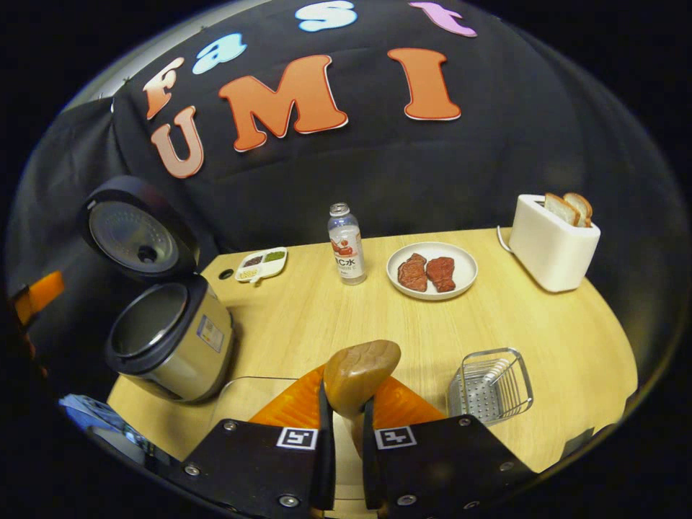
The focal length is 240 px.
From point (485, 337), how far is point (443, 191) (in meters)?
0.504

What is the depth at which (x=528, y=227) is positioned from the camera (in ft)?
1.288

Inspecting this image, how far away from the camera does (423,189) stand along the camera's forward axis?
641 millimetres

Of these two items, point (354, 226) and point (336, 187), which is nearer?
point (354, 226)

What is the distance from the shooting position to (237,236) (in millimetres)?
822

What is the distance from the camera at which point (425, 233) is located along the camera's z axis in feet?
2.205

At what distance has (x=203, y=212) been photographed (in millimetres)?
769

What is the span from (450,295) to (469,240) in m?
0.281

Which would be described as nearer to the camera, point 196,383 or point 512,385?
point 512,385

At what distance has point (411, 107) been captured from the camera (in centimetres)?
49.1

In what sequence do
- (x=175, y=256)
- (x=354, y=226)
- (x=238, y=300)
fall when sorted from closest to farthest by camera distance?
1. (x=175, y=256)
2. (x=354, y=226)
3. (x=238, y=300)

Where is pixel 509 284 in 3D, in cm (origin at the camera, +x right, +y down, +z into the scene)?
(34.7, 5.8, 40.0)

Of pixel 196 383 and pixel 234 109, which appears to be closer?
pixel 196 383

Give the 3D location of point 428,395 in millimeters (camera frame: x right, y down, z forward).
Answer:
(115, 212, 252)

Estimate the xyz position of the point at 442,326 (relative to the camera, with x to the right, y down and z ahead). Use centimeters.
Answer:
(16.7, 13.0, 35.6)

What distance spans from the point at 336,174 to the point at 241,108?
1.304ft

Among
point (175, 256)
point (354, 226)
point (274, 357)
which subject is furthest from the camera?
point (354, 226)

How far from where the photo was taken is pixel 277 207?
0.723 meters

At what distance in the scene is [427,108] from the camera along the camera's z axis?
1.593 feet

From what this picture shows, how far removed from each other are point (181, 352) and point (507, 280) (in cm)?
60.8

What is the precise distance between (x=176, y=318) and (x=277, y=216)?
55.1cm

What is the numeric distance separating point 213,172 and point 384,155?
0.572 m

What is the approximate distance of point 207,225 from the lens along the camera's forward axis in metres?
0.816
